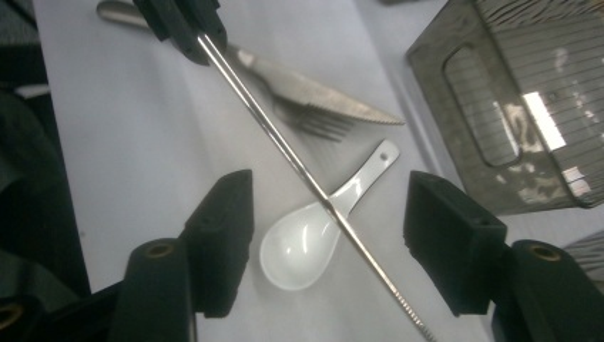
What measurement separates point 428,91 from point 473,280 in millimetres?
204

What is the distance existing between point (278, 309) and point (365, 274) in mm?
63

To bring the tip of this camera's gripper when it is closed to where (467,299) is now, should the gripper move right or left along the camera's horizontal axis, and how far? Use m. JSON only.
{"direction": "right", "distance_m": 0.031}

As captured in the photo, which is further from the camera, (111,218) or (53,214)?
(53,214)

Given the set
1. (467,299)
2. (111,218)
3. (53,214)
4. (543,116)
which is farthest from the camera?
(543,116)

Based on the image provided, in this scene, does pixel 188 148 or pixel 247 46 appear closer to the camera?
pixel 188 148

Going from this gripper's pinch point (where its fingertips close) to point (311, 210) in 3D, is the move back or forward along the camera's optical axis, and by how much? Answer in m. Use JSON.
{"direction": "forward", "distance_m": 0.092}

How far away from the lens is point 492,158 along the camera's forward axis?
206mm

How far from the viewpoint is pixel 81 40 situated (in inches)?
8.41

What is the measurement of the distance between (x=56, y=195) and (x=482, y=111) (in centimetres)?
31.8

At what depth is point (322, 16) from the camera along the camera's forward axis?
0.256m

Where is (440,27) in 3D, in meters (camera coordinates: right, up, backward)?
(0.098, 0.100, -0.216)

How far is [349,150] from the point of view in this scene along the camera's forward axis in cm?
23.1

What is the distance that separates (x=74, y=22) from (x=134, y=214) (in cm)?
14.5

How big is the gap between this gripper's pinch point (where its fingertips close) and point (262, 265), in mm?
87

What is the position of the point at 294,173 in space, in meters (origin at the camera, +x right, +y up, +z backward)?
(-0.005, -0.001, -0.219)

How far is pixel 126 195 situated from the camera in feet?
0.639

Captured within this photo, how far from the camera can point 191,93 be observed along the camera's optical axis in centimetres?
21.9

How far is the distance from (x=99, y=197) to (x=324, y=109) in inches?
6.16

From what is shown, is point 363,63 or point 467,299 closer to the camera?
point 467,299

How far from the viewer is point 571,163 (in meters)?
0.265

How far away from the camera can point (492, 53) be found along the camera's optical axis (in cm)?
18.2

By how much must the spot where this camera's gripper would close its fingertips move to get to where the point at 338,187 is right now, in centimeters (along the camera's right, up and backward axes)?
(1.7, -0.5, -11.0)

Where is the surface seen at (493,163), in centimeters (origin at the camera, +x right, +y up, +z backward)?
(12.8, 0.5, -20.5)

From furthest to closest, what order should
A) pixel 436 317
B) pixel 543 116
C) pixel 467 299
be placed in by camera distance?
pixel 543 116, pixel 436 317, pixel 467 299

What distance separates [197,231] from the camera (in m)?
0.070

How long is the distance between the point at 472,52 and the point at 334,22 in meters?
0.112
